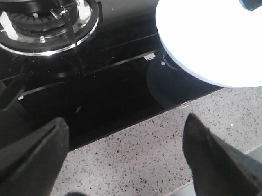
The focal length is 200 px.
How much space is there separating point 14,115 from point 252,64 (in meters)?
0.29

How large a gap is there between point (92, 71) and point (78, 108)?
63 mm

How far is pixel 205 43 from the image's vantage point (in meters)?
0.26

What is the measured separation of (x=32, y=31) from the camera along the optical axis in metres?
0.31

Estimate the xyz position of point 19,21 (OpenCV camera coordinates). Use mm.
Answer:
(-166, -100, 300)

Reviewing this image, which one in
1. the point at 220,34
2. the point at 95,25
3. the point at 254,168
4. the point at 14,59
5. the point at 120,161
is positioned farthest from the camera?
the point at 95,25

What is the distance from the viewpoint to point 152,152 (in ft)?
0.76

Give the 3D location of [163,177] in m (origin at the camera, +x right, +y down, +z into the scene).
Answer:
(0.035, 0.097, 0.219)

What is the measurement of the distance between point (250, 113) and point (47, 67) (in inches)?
11.25

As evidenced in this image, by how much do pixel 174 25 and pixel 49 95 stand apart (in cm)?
19.1

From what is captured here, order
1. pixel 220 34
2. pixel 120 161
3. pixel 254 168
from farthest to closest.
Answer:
pixel 220 34
pixel 120 161
pixel 254 168

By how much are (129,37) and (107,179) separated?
0.22 meters

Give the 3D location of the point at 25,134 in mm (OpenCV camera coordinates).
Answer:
(-124, 54, 237)

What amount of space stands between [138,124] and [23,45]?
0.680ft

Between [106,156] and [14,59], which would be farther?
[14,59]

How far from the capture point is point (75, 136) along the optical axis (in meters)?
0.24

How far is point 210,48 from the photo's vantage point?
258 millimetres

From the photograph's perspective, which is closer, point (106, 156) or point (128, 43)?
point (106, 156)

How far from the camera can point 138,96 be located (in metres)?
0.27

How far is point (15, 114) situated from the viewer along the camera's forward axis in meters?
0.25

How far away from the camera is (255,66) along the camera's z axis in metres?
0.24

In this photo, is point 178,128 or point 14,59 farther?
point 14,59

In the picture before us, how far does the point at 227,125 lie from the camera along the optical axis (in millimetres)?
252
